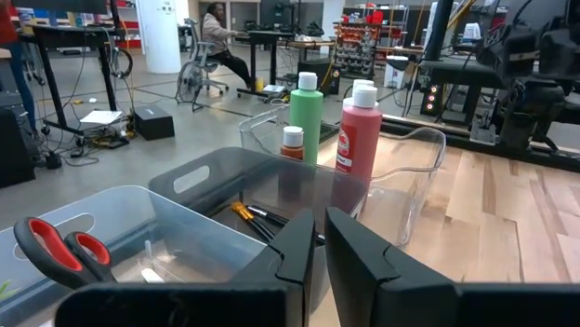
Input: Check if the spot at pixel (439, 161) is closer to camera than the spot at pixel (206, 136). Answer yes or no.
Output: Yes
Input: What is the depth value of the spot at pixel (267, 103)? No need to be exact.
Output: 13 ft
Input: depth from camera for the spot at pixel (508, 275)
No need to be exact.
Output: 1 ft
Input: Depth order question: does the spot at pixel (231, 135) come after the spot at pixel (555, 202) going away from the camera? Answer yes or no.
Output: Yes
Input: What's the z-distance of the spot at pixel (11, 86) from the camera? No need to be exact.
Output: 7 ft
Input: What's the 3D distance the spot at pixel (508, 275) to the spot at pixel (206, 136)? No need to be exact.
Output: 9 ft
